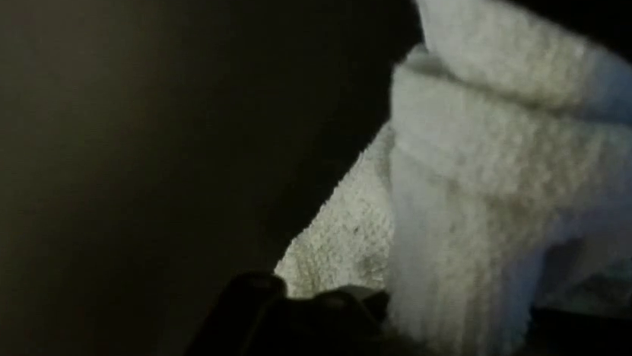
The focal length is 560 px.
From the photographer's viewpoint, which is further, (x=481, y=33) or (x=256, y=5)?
(x=256, y=5)

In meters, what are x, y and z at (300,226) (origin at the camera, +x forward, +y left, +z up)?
(0.268, 0.007, -0.023)

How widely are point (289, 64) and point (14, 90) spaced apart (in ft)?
0.430

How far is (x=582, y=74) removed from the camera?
10.6 centimetres

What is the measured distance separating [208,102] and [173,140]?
28mm

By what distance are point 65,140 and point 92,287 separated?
0.095 metres

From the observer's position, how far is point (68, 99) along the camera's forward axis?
25.8cm

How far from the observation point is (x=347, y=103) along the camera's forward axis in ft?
0.760

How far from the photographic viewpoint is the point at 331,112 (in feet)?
0.770

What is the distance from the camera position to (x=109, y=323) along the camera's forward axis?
335 millimetres

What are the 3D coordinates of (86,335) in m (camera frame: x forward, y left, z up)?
(0.344, 0.139, -0.096)

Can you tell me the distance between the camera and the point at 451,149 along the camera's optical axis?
11.4 cm

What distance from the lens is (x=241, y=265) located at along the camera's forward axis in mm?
289

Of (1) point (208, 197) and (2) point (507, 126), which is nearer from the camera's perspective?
(2) point (507, 126)

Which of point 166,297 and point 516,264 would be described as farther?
point 166,297

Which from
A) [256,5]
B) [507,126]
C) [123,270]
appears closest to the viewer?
[507,126]

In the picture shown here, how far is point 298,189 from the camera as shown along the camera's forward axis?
25.8 centimetres

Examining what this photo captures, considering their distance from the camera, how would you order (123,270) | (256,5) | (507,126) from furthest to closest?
(123,270)
(256,5)
(507,126)

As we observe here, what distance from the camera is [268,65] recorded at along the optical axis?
0.230 m

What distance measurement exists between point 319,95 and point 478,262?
0.134m

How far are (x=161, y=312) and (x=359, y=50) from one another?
0.631ft

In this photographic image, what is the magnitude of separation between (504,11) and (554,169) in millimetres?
33

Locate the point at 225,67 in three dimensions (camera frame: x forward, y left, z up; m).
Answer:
(0.234, 0.037, 0.046)
